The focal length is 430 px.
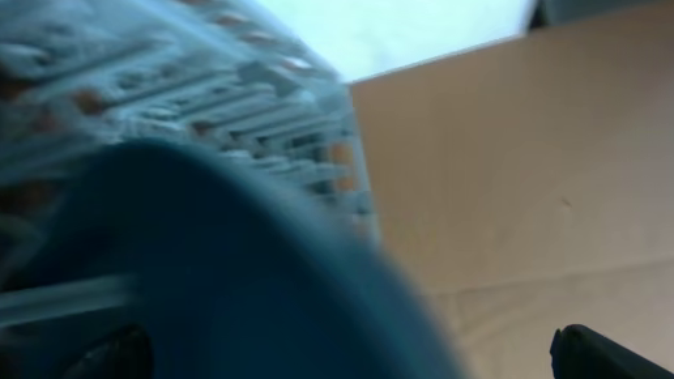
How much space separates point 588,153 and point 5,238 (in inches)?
28.29

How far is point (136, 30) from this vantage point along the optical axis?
0.268 metres

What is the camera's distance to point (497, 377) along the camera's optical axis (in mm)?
690

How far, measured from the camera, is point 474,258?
2.297 feet

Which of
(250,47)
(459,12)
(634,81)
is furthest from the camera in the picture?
(634,81)

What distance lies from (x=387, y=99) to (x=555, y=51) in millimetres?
282

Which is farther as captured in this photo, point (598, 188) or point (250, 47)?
point (598, 188)

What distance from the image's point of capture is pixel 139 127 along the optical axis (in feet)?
0.954

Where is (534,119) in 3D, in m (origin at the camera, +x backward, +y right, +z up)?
(-0.676, 0.322, 0.114)

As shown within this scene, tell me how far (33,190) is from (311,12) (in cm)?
38.2

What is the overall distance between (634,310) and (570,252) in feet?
0.420

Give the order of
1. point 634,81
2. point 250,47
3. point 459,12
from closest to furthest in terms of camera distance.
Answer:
point 250,47 → point 459,12 → point 634,81

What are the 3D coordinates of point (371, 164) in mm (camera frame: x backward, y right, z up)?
(-750, 62, 45)

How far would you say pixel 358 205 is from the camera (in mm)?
487

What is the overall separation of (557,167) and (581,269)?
0.167 m

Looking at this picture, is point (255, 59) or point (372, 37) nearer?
point (255, 59)

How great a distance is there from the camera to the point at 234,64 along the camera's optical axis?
0.346m

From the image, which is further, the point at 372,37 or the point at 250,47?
the point at 372,37

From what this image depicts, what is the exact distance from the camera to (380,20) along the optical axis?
1.843 feet

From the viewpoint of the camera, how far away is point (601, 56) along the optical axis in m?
0.649

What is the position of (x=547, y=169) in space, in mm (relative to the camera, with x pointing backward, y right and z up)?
(-670, 341, 33)

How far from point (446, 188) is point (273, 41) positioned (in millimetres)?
448

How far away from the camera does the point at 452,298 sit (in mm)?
709
